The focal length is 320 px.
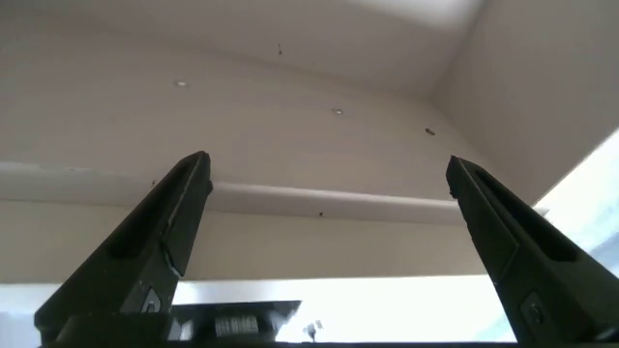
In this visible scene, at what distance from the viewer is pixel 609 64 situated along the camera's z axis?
6.50 inches
